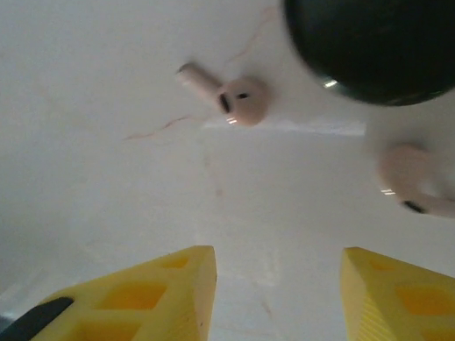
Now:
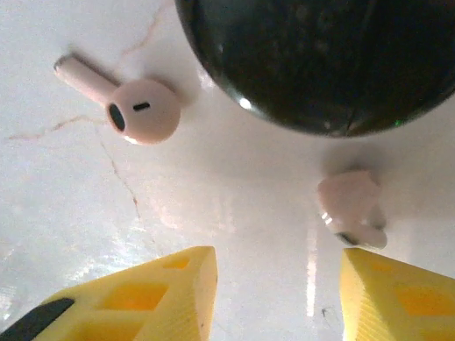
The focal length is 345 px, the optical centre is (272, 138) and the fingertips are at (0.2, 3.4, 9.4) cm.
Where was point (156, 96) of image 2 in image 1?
[251, 91]
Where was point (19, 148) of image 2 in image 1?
[134, 146]
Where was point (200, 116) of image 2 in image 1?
[281, 109]
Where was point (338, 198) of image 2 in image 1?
[395, 171]
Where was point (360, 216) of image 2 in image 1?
[420, 187]
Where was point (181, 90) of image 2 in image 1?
[267, 88]
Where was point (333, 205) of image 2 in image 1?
[391, 177]
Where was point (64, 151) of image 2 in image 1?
[167, 147]
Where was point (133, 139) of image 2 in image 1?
[235, 121]
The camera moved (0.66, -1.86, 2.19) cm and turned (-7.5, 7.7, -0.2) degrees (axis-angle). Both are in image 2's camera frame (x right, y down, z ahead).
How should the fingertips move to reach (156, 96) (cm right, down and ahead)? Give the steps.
Match in image 1: (251, 91)
Lens distortion: small
Without the rotation = (251, 91) rotated by (7.5, -7.7, 0.2) degrees = (203, 42)
Parallax in y = 42 − 96 = -54 px
Pixels from centre = 42 − 138 = -96 px
Depth = (focal length × move down − pixels from centre × move ahead) ÷ parallax = (345 × (-1.86) − (-96) × 2.19) ÷ (-54) = (-641.7 − (-210.24)) ÷ (-54) = -431.46 ÷ (-54) = 8.0 cm
Right of the camera = (x − centre x) × depth ÷ focal length = (156 − 272) × 8.0 ÷ 345 = -2.7 cm
Down from the camera = (y − centre y) × depth ÷ focal length = (96 − 138) × 8.0 ÷ 345 = -1.0 cm
Offset = (right, down, depth) − fingertips = (-2.7, -1.0, 8.0) − (0.2, 3.4, 9.4) = (-2.9, -4.4, -1.4) cm
Is that point where the fingertips would close? no
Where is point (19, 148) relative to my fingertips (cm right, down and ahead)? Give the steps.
Match in image 1: (134, 146)
Lens distortion: small
Without the rotation = (134, 146) rotated by (7.5, -7.7, 0.2) degrees = (76, 99)
Parallax in x = 76 − 19 = 57 px
Pixels from centre = 76 − 272 = -196 px
Depth = (focal length × move right − pixels from centre × move ahead) ÷ parallax = (345 × 0.66 − (-196) × 2.19) ÷ 57 = (227.7 − (-429.24)) ÷ 57 = 656.94 ÷ 57 = 11.5 cm
Right of the camera = (x − centre x) × depth ÷ focal length = (19 − 272) × 11.5 ÷ 345 = -8.4 cm
Down from the camera = (y − centre y) × depth ÷ focal length = (148 − 138) × 11.5 ÷ 345 = 0.3 cm
Offset = (right, down, depth) − fingertips = (-8.4, 0.3, 11.5) − (0.2, 3.4, 9.4) = (-8.6, -3.1, 2.1) cm
Is that point where the fingertips would close? no
